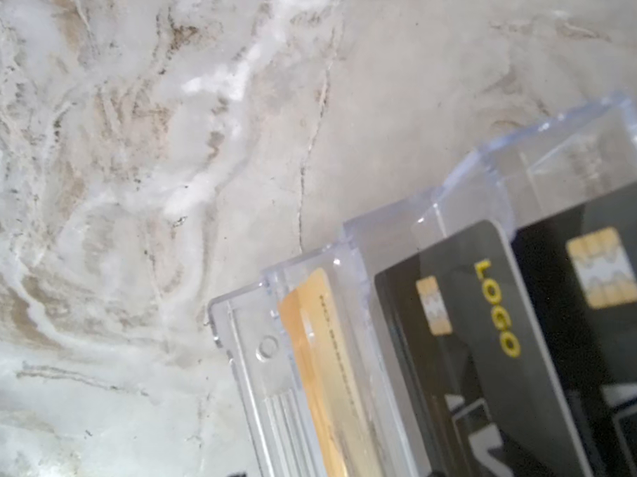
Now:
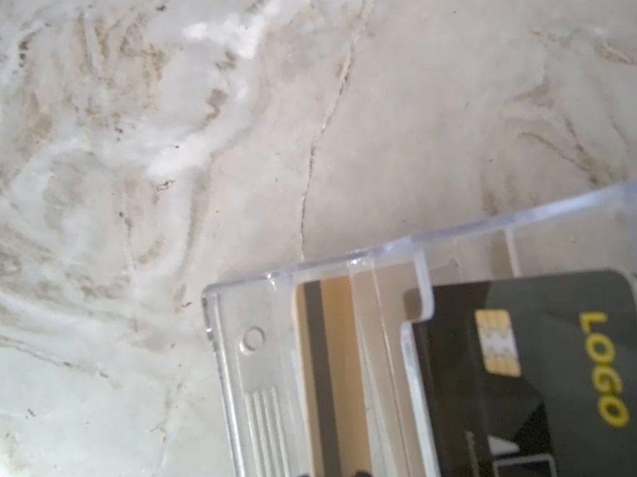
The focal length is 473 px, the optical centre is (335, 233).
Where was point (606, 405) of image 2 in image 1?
[505, 340]
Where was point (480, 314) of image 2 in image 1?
[419, 284]
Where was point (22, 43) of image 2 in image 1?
[56, 122]
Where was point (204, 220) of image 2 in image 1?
[215, 247]
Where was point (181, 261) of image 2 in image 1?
[199, 286]
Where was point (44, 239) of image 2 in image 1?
[86, 282]
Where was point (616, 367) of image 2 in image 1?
[503, 305]
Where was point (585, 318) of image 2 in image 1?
[478, 267]
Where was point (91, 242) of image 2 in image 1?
[124, 279]
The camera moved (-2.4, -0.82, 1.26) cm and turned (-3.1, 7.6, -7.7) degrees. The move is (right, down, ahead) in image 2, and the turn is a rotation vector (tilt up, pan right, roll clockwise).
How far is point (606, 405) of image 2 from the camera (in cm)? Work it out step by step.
Same point in image 1: (505, 340)
Lens distortion: small, but non-square pixels can throw off triangulation
Depth ~ 6.8 cm
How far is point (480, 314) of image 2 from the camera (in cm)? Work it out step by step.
Same point in image 1: (419, 284)
Lens distortion: small
Corrected for the turn = (419, 284) rotated by (3.1, -7.6, 7.7) degrees = (350, 264)
Parallax in x = 350 - 480 = -130 px
Pixels from centre = 350 - 335 = 15 px
Depth = (focal length * move right - pixels from centre * move ahead) / parallax = (473 * (-2.4) - 15 * 1.26) / (-130) = (-1135.2 - 18.9) / (-130) = -1154.1 / (-130) = 8.9 cm
